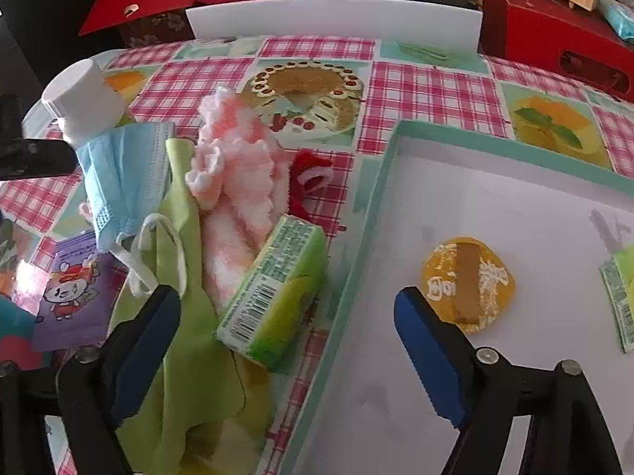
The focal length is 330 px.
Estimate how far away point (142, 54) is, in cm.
39.3
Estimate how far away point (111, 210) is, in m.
0.16
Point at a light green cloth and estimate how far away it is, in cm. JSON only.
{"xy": [197, 386], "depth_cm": 12.9}
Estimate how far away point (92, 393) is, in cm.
5.4
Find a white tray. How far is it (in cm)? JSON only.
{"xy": [371, 446], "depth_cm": 11.5}
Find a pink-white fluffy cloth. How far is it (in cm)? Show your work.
Position in the image: (239, 177)
Endpoints: (193, 196), (288, 206)
Size in the image = sqrt((288 - 193)**2 + (206 - 196)**2) = 96 px
Physical size ~ 4.9 cm
Depth = focal length * physical size / size in the image = 330 * 4.9 / 96 = 16.8 cm
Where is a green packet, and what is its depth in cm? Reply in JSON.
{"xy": [262, 320], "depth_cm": 11.9}
